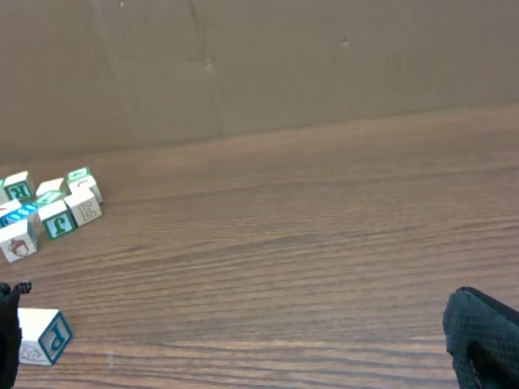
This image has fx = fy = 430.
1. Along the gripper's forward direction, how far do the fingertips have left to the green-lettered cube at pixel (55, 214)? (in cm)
Around 33.4 cm
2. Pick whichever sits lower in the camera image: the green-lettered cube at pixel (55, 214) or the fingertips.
The fingertips
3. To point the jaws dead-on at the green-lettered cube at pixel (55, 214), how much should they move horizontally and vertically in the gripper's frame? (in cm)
21.4 cm to the left; 19.3 cm down
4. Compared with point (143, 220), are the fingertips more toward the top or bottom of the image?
Bottom
